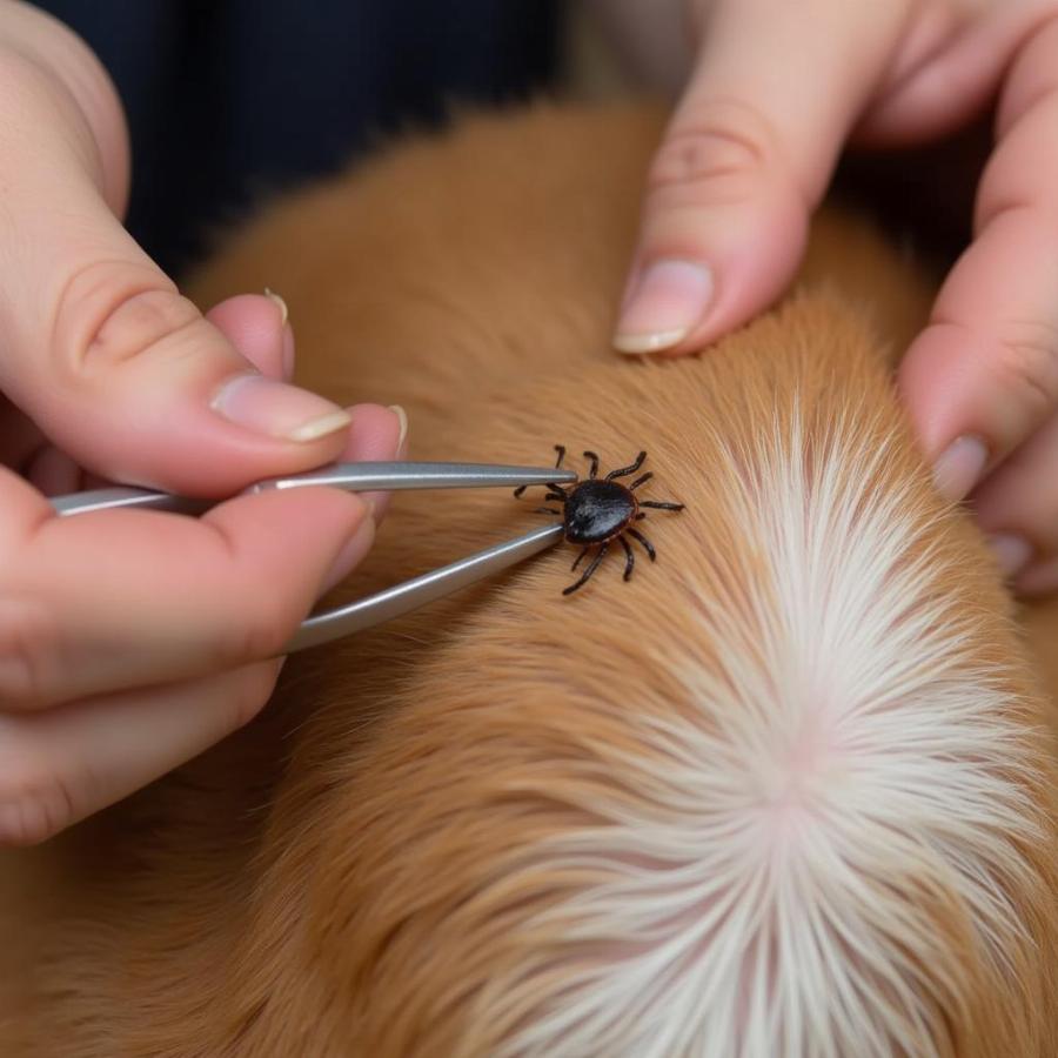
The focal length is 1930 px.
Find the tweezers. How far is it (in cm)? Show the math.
Position in the image: (369, 483)
Opposite edges: (52, 504), (560, 540)
Span in pixels = √((560 − 52)² + (540 − 504)²) = 509 px
Real span ≈ 5.4 cm
Depth = focal length × real span ÷ span in pixels = 1930 × 5.4 ÷ 509 = 20.5 cm
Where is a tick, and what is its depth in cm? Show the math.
Position in the image: (602, 513)
Opposite edges: (560, 444), (625, 580)
Span in pixels = √((625 − 560)² + (580 − 444)²) = 151 px
Real span ≈ 1.6 cm
Depth = focal length × real span ÷ span in pixels = 1930 × 1.6 ÷ 151 = 20.5 cm
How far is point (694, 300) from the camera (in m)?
0.25
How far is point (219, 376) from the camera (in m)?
0.20
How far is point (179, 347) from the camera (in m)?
0.20
